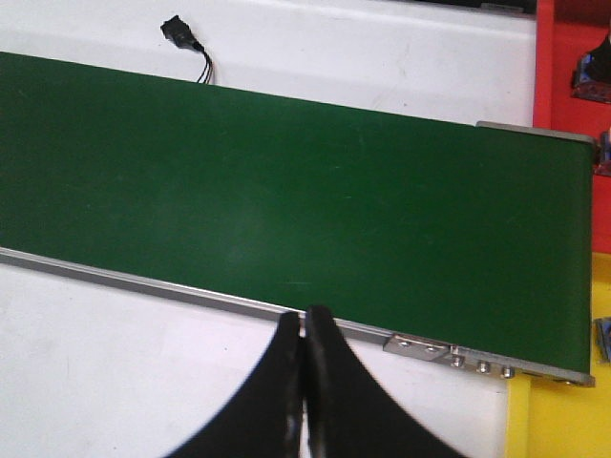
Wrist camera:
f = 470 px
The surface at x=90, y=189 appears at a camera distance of 32 centimeters.
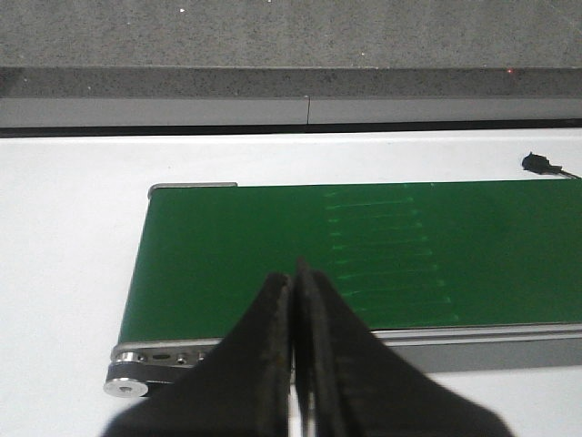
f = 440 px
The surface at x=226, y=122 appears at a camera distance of 58 centimeters.
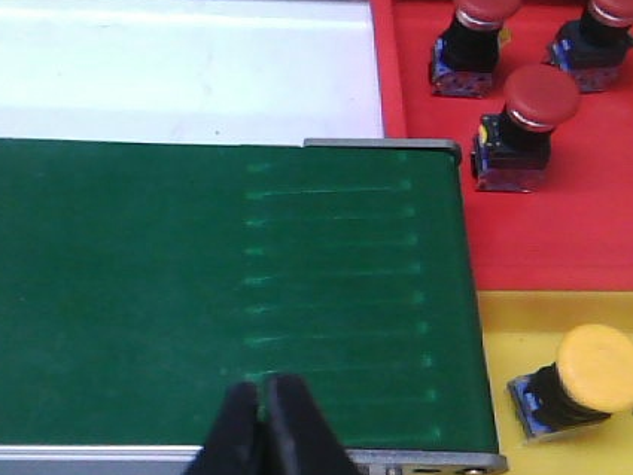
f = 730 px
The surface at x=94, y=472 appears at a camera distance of 32 centimeters.
